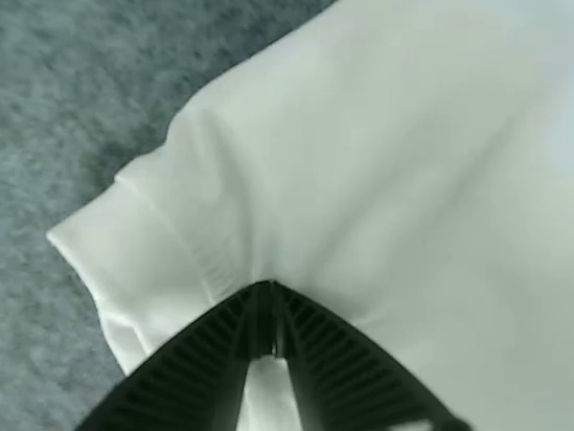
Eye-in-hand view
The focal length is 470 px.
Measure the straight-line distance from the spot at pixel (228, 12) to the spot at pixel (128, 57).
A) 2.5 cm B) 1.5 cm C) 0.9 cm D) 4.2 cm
A

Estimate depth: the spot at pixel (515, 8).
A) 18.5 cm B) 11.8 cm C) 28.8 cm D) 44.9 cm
B

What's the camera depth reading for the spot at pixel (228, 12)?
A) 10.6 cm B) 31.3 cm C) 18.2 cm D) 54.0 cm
A

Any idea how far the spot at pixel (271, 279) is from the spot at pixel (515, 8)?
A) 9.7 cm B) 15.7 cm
A

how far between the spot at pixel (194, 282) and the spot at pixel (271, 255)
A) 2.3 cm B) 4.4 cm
A

